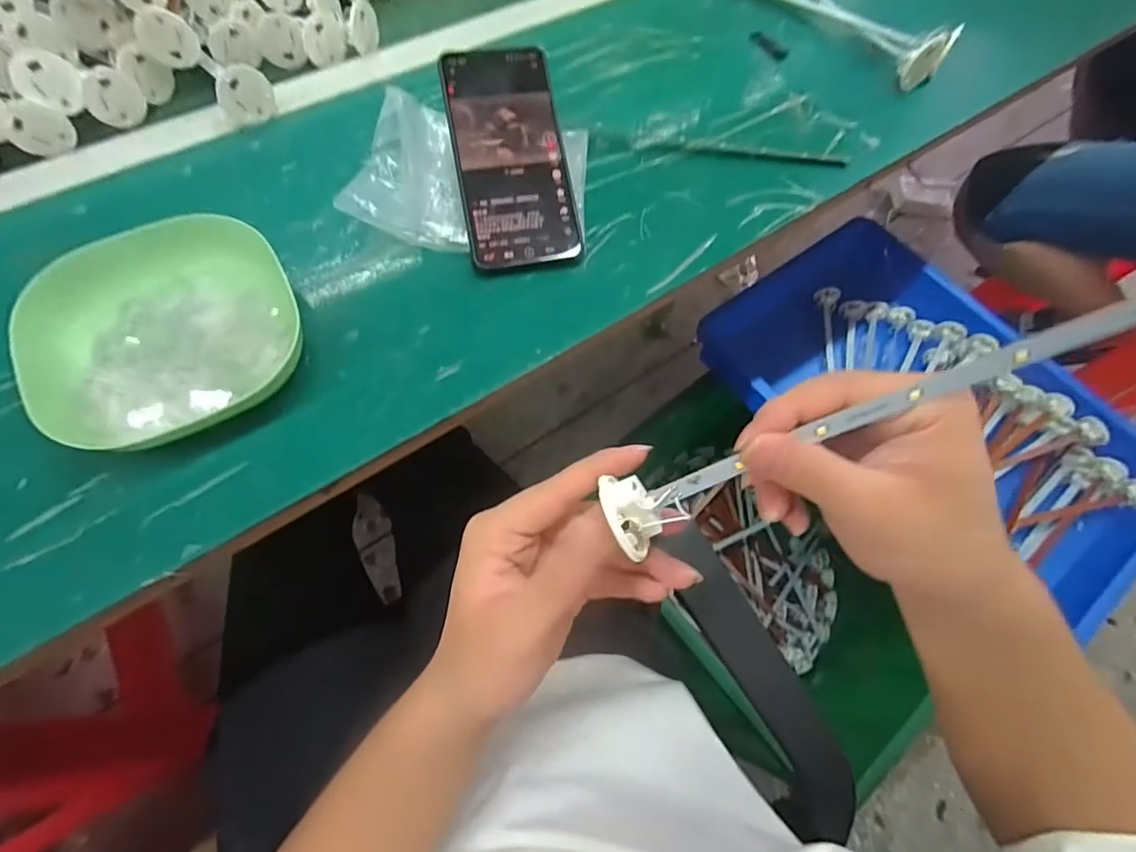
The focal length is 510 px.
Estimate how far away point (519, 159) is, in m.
0.36
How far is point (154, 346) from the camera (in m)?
0.29
